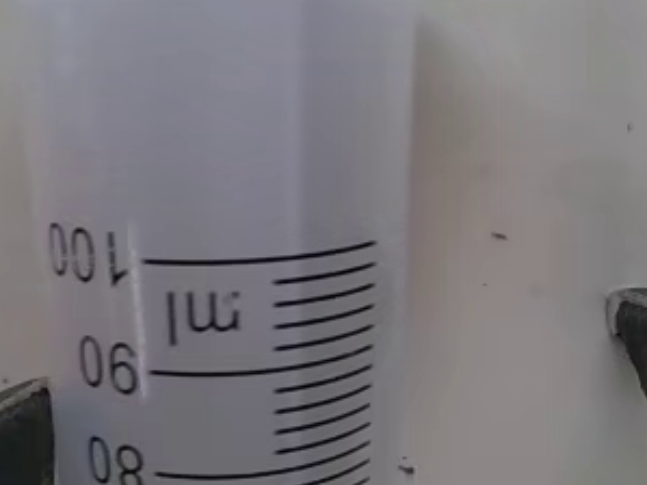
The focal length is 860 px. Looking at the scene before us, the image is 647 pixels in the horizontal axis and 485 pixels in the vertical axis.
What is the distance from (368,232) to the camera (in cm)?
8.2

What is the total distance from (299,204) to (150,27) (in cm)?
2.0

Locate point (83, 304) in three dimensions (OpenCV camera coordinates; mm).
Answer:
(-24, 6, 83)

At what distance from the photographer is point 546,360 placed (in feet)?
0.372

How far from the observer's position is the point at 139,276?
0.079m

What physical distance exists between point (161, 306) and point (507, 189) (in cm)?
5.2

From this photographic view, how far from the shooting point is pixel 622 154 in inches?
4.40

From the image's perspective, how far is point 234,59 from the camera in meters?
0.075

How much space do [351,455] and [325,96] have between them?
0.117ft

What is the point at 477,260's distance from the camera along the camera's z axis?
112 millimetres

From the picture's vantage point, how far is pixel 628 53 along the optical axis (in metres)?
0.110

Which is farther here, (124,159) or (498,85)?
(498,85)

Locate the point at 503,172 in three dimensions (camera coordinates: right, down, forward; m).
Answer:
(0.022, -0.009, 0.111)

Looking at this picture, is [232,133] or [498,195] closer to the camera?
[232,133]

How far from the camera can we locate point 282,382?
0.080 metres

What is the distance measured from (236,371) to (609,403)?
58mm

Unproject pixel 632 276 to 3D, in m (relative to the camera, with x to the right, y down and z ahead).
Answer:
(0.040, 0.005, 0.113)

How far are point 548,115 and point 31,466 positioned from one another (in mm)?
75

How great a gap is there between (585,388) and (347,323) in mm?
47

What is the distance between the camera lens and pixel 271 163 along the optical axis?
3.01 inches
